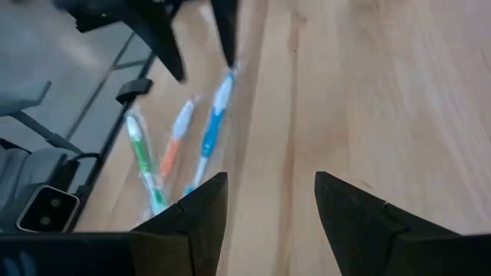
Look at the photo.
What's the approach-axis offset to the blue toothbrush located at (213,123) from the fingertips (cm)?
16.4
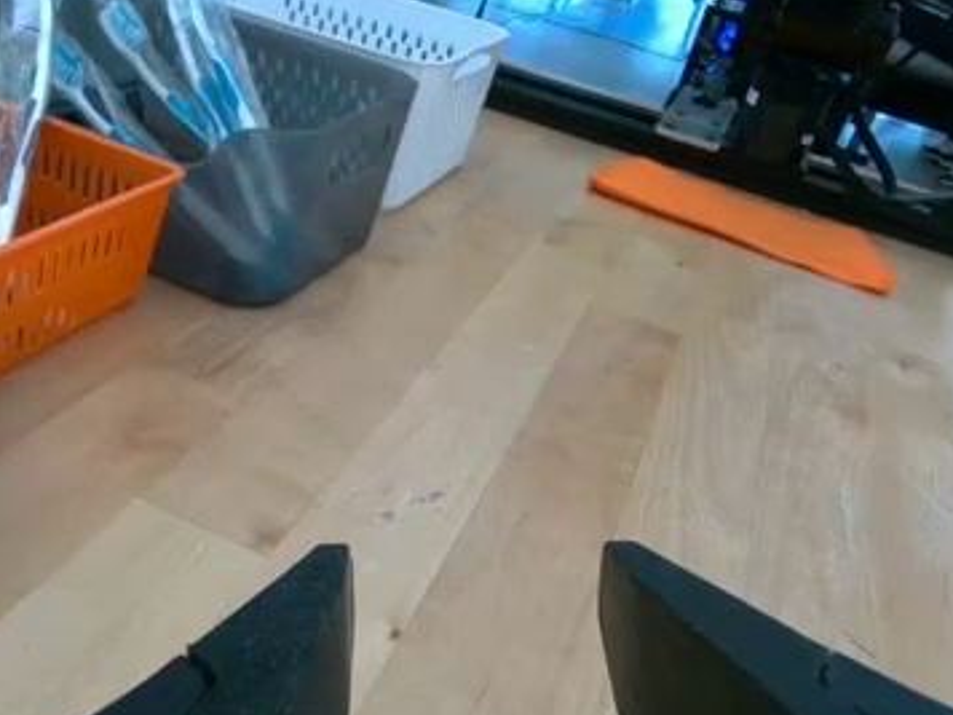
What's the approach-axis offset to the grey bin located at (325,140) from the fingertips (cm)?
26.9
